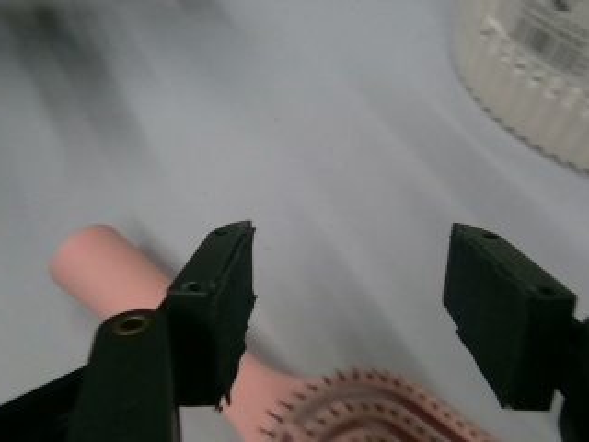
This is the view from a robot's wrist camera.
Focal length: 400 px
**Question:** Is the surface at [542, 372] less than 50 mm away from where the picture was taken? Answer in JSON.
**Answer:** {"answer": false}

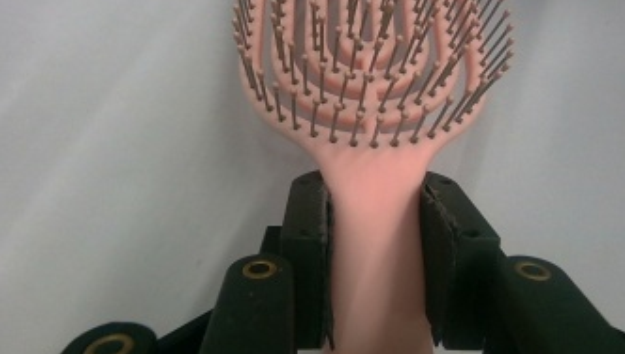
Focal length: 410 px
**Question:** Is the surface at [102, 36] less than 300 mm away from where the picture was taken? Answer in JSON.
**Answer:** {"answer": true}

